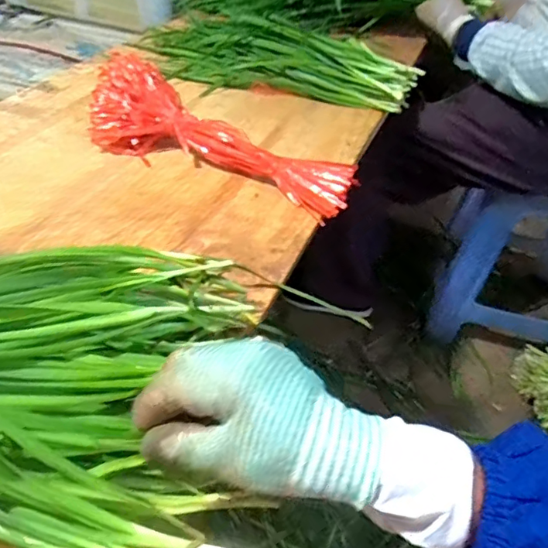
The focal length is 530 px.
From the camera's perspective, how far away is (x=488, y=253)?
1.200 m

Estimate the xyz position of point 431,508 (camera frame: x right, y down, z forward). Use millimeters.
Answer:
(78, 116, 260)

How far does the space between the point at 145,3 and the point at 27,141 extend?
4.001 ft

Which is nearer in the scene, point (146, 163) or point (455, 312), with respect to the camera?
point (146, 163)

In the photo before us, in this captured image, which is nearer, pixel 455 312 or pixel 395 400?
pixel 395 400

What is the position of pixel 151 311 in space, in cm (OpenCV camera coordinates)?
(-7.8, 2.4, 33.7)

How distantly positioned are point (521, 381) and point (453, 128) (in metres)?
0.628

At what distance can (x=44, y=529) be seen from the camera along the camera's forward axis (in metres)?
0.263

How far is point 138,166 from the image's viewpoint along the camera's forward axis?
0.593m

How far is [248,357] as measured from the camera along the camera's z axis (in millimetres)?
275

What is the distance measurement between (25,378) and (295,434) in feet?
0.507

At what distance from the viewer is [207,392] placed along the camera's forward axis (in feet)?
0.877

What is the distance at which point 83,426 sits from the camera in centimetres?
29.5

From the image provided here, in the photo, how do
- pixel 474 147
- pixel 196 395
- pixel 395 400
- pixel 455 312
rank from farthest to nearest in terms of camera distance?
pixel 455 312
pixel 395 400
pixel 474 147
pixel 196 395

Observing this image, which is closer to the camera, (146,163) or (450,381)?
(146,163)

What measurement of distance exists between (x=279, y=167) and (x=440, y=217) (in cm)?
89.9

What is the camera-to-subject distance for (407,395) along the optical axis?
3.857 feet

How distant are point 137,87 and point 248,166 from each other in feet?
0.517

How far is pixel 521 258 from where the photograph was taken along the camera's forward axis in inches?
65.26

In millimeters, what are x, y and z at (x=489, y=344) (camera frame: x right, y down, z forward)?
(542, 178, 1322)

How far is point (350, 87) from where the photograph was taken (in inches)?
30.18

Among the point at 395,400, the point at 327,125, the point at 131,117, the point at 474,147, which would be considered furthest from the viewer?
the point at 395,400

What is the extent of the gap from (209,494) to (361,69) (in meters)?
0.657
